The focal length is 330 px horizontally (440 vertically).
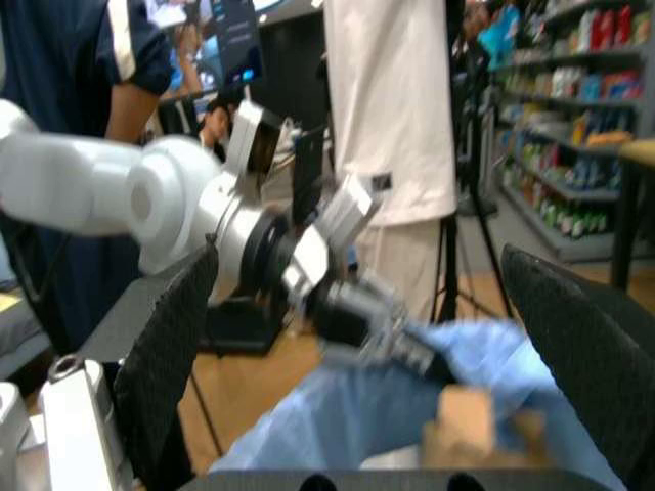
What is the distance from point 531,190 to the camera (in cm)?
292.7

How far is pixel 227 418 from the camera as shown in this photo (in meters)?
1.618

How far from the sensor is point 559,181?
7.840ft

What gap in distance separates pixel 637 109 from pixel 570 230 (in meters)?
0.650

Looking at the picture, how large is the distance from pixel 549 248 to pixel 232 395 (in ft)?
7.581

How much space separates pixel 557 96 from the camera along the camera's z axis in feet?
8.190

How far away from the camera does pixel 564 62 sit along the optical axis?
2.575 meters

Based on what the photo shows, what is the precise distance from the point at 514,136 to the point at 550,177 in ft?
3.610

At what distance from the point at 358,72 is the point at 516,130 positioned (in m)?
3.295

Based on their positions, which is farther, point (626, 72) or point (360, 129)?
point (626, 72)

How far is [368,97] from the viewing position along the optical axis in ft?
2.684

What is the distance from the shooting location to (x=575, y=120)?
231.1 cm

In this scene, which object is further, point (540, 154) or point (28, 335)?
point (540, 154)

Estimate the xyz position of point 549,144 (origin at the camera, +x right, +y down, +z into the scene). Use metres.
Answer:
(1.837, -0.631, 2.696)

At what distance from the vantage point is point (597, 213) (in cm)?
224.3

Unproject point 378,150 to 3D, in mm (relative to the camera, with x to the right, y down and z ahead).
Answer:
(133, -181, 829)

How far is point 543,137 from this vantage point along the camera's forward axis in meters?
2.817

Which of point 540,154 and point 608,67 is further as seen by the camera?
point 540,154

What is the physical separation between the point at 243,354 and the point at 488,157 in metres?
3.048

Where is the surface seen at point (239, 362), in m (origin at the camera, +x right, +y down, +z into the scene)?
(-0.499, 0.508, 1.950)

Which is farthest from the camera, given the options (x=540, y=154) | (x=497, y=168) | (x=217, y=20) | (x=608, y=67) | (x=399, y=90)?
(x=497, y=168)

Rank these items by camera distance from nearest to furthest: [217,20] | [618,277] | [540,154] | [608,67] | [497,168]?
[618,277] → [217,20] → [608,67] → [540,154] → [497,168]

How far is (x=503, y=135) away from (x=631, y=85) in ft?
6.084
